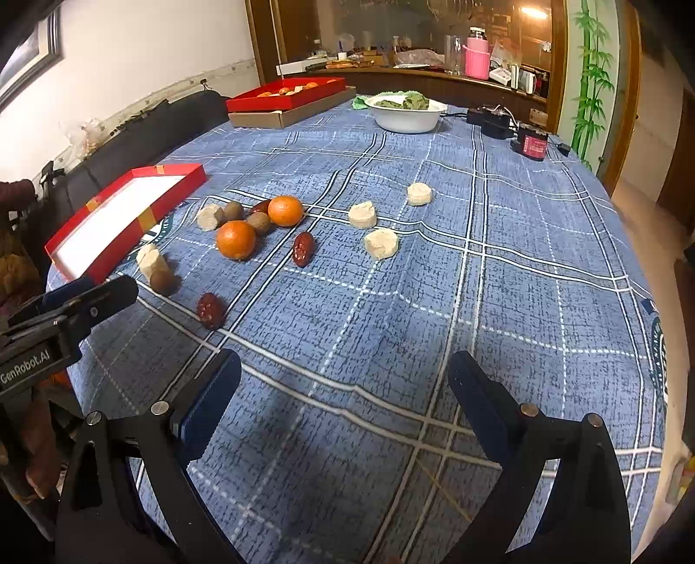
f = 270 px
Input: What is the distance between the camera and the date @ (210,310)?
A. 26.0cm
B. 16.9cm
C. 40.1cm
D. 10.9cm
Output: B
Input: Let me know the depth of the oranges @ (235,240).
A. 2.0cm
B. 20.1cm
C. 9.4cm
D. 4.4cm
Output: B
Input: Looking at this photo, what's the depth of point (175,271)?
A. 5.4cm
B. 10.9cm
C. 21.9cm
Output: C
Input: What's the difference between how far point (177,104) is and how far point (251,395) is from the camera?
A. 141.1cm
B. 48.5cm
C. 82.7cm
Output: C
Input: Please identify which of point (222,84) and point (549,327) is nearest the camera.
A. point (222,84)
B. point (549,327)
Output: B
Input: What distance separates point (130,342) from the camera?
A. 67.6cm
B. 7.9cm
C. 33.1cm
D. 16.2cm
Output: D
